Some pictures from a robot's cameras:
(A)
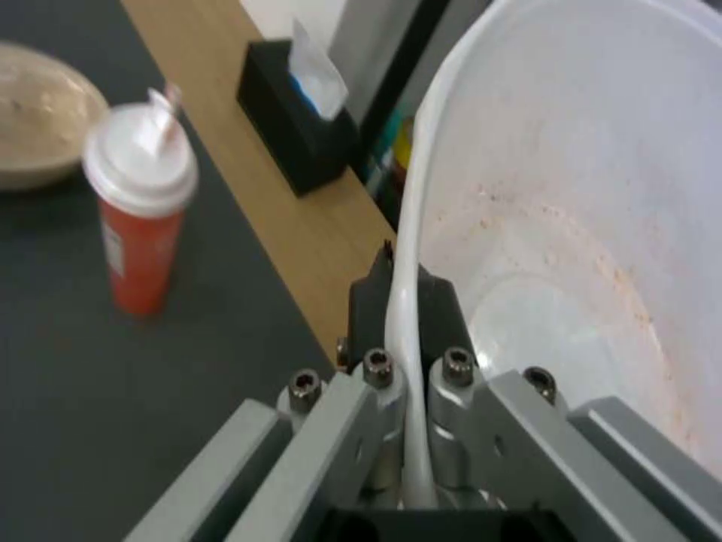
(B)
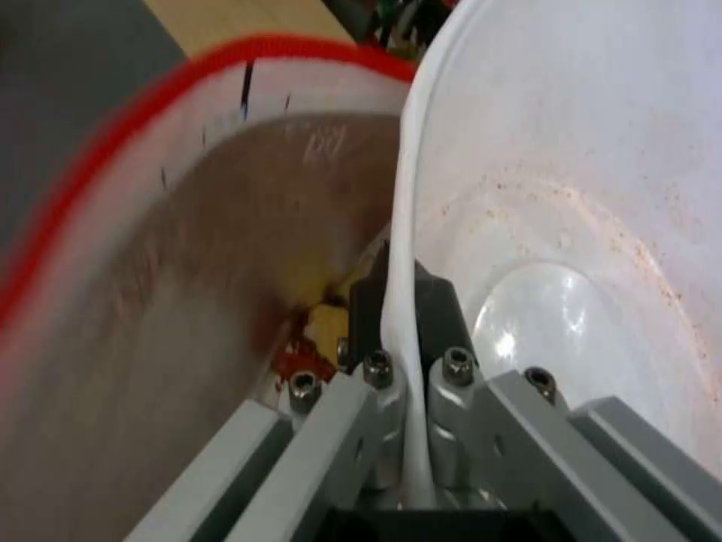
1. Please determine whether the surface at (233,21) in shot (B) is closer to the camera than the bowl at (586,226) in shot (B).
no
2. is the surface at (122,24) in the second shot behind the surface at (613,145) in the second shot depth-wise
yes
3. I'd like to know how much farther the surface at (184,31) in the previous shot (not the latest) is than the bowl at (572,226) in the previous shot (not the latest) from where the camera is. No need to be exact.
The surface at (184,31) in the previous shot (not the latest) is 19 inches farther back.
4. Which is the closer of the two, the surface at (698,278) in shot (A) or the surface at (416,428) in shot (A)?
Looks like the surface at (416,428) in shot (A).
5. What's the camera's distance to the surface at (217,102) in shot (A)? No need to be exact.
It's 26 inches away.
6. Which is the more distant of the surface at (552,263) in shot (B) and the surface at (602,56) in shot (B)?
The surface at (552,263) in shot (B) is farther.
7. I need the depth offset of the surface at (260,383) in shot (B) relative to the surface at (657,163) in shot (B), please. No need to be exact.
The surface at (260,383) in shot (B) is farther by 7 inches.
